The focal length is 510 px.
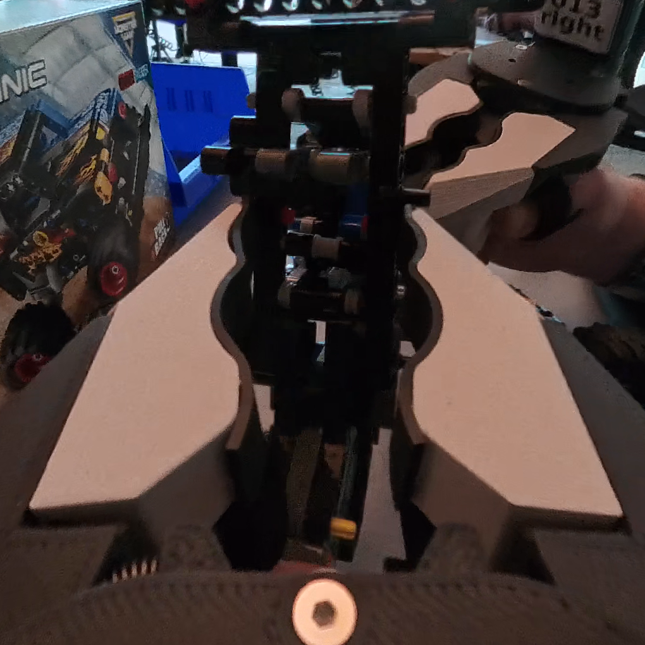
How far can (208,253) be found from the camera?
0.358ft

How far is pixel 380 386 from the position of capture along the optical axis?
0.504 feet

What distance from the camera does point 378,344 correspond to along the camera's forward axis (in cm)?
14.9

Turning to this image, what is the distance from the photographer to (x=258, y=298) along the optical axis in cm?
14.6

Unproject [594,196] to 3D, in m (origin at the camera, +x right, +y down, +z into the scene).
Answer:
(0.149, -0.071, 0.270)

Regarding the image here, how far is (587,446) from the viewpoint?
7.2 centimetres

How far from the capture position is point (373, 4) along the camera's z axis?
108 millimetres

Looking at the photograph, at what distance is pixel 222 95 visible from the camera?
55.6cm

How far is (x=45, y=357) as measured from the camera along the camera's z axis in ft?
0.893

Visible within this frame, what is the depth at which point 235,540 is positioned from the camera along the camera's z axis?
145 millimetres
